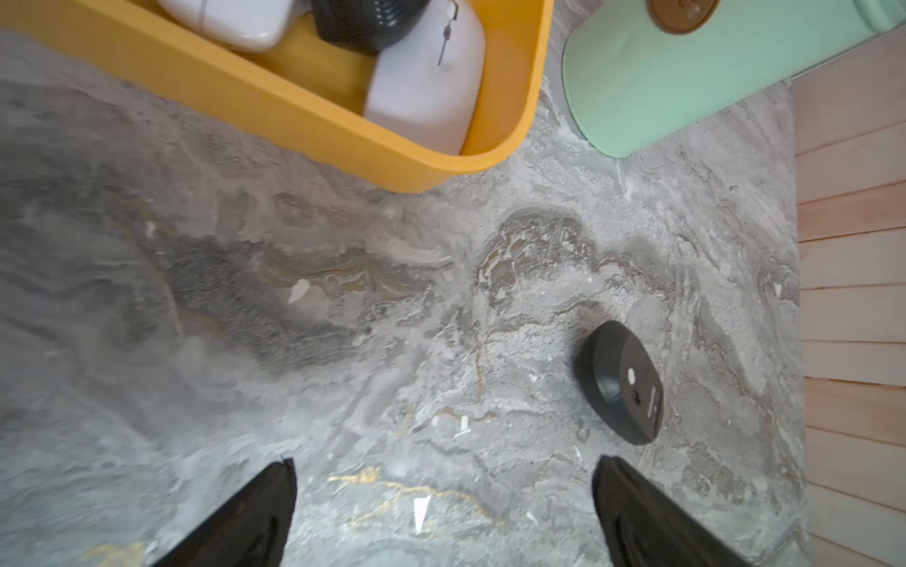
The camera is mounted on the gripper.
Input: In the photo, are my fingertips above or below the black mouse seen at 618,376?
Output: below
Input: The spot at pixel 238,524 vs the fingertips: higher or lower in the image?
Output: lower
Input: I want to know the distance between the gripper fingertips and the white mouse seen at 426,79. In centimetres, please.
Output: about 16.1 centimetres
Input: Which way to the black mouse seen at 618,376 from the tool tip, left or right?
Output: right
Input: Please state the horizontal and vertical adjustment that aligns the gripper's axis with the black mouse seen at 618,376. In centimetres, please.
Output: 11.3 centimetres to the right, 5.2 centimetres down
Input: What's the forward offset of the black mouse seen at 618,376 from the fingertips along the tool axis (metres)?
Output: about 0.098 metres
